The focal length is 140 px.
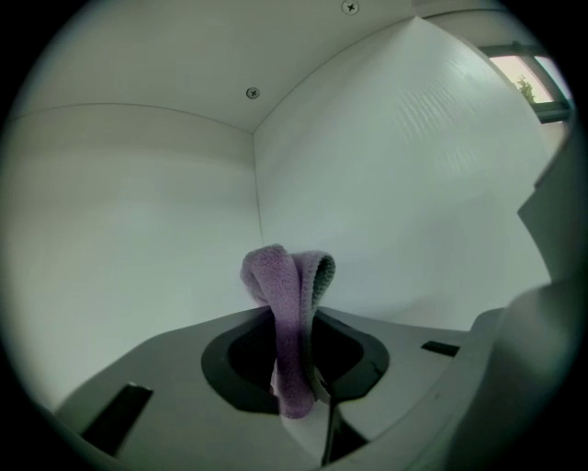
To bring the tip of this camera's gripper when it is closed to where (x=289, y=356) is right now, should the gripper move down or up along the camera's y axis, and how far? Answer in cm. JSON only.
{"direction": "down", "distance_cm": 2.3}

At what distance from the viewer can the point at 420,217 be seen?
0.198 ft

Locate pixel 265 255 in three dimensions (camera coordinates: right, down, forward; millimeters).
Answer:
(-20, 14, 94)

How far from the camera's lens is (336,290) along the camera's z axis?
0.100m

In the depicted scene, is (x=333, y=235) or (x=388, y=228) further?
(x=333, y=235)

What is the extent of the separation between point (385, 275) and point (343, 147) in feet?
0.302

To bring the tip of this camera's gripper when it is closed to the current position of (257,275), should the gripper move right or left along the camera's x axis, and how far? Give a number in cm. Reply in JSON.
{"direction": "left", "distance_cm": 3.4}

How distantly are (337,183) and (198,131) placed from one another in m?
0.166

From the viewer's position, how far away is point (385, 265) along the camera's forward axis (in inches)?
2.97

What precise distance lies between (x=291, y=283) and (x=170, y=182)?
14.2 cm

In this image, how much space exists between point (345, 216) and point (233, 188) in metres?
0.126

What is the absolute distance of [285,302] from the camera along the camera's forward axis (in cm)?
7.9

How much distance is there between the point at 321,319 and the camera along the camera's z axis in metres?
0.078

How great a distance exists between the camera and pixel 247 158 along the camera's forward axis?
0.164m

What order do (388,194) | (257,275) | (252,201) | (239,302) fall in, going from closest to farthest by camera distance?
(388,194) → (257,275) → (239,302) → (252,201)

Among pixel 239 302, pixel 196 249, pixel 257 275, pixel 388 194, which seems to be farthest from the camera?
pixel 239 302

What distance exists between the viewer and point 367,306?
0.272 ft

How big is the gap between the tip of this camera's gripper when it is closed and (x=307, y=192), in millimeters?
90

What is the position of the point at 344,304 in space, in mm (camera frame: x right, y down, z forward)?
(38, 52, 95)

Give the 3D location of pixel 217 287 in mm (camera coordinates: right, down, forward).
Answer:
(-76, 52, 122)

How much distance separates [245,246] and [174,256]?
0.073 m

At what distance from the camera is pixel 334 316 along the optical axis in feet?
0.266

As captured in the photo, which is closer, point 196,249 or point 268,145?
point 196,249

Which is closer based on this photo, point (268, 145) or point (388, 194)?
point (388, 194)

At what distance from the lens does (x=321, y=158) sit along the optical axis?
10.2 cm

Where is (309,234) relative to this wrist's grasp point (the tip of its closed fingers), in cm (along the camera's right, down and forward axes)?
(0.4, -5.4, 0.6)

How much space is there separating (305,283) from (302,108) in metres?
0.158
